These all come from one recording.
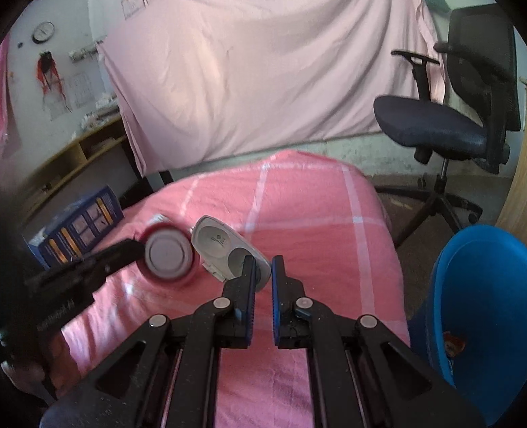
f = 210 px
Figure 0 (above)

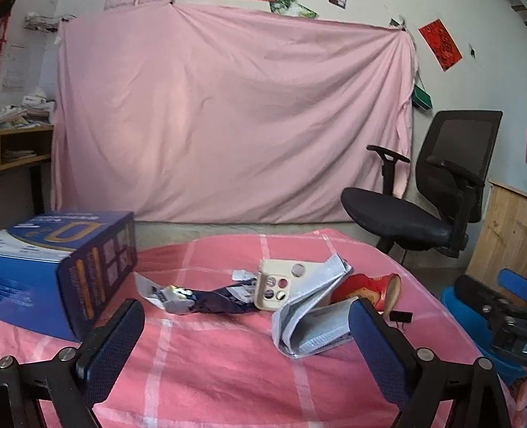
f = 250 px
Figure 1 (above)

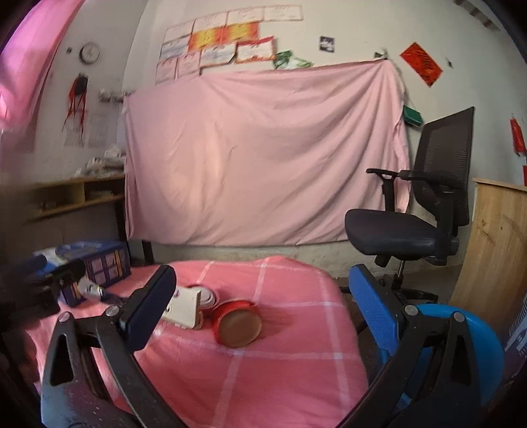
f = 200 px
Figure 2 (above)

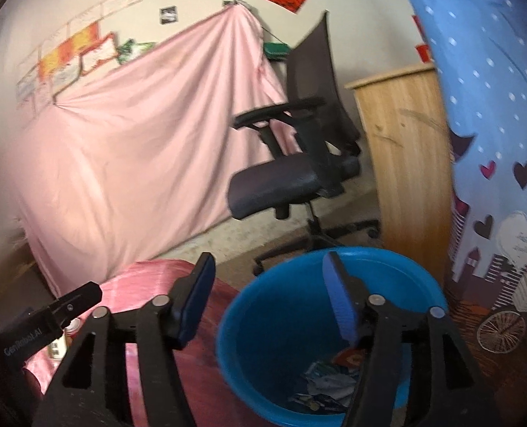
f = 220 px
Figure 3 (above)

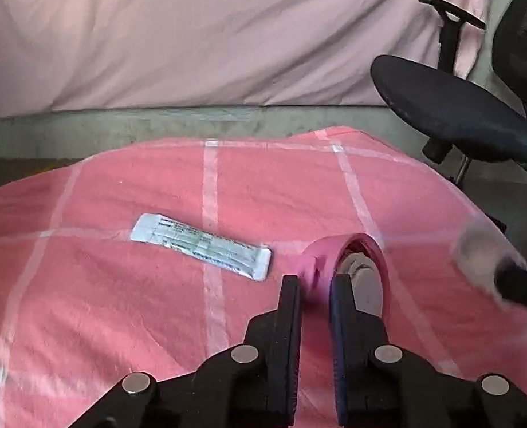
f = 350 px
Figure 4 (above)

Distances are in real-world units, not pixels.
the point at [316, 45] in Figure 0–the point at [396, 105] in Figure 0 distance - 0.515m
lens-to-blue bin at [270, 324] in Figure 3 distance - 0.306m
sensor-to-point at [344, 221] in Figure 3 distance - 1.255m
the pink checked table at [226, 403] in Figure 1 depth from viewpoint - 0.128m
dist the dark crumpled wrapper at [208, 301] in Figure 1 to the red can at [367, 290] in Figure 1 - 0.158m
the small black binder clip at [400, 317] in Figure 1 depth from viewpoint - 0.225m
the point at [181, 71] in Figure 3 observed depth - 0.938m
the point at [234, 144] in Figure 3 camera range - 1.109m
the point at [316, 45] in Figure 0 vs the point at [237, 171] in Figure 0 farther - The point at [316, 45] in Figure 0
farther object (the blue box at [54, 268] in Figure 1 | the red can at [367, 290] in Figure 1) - The red can
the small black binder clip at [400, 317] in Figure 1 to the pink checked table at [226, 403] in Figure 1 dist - 0.198m
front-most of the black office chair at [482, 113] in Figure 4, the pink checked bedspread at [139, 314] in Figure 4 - The pink checked bedspread
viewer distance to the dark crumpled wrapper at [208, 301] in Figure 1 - 0.193m
